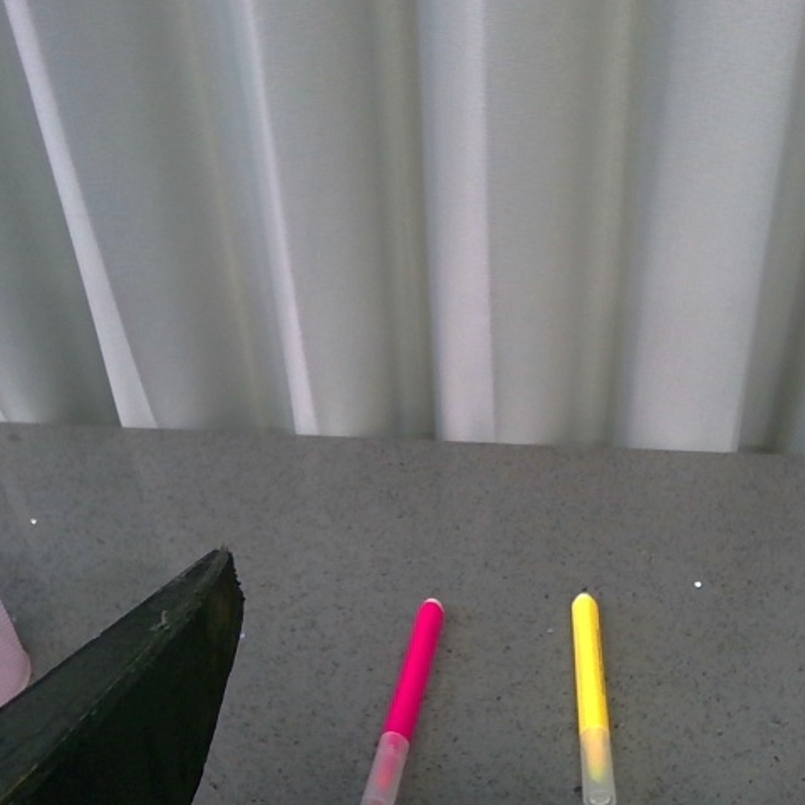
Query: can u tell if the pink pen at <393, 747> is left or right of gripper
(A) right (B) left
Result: B
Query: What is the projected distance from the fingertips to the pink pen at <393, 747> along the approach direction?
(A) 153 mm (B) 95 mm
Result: A
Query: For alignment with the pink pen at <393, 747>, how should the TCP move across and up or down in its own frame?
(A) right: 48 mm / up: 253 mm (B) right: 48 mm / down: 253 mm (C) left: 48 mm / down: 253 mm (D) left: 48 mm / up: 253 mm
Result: C
